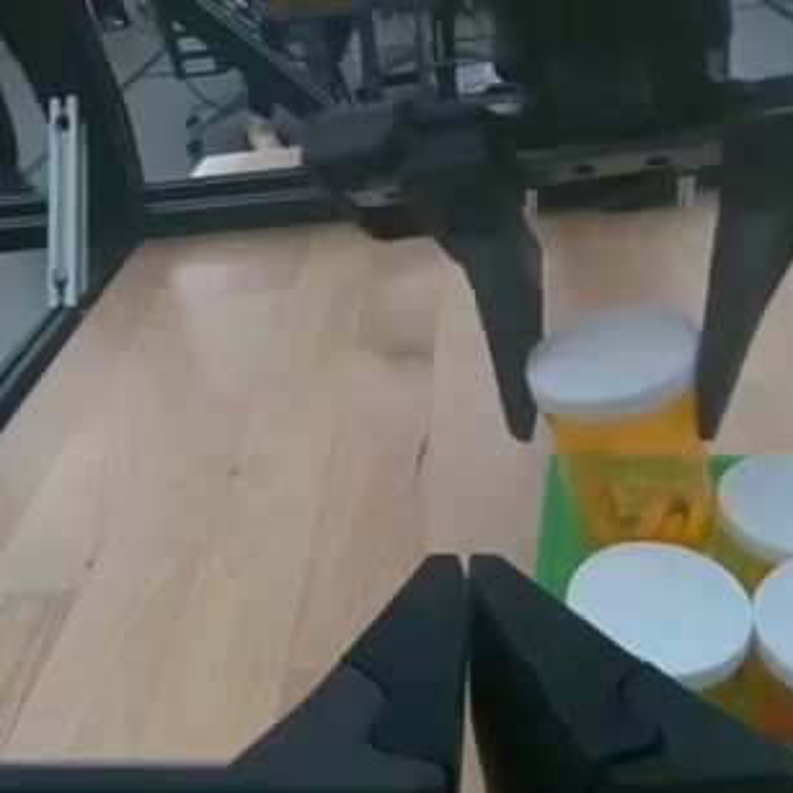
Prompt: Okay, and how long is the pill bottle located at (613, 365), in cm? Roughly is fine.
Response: 6

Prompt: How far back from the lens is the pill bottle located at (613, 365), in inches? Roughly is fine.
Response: 9

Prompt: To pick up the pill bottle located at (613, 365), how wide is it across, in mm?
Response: 37

